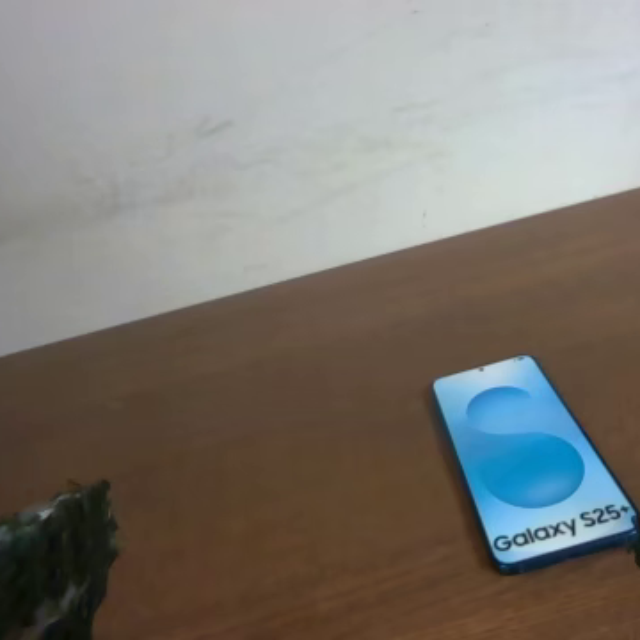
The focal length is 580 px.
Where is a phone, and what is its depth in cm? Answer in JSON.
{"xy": [553, 505], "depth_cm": 29.4}
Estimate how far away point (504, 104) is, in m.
0.586
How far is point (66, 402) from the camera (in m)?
0.508
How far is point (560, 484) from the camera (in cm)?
30.5
